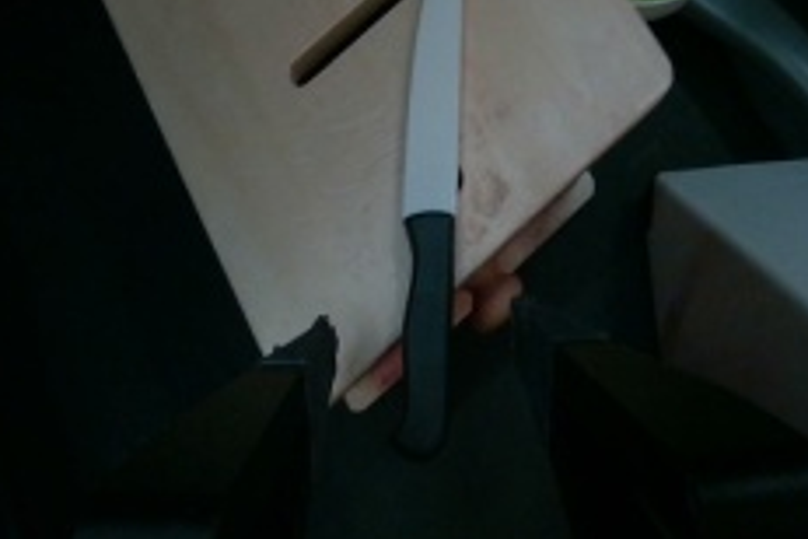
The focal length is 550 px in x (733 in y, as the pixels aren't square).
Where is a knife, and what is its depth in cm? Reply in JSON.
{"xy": [431, 127], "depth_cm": 17.7}
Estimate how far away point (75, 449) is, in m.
0.290
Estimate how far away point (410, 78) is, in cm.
18.3
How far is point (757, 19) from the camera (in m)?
0.271
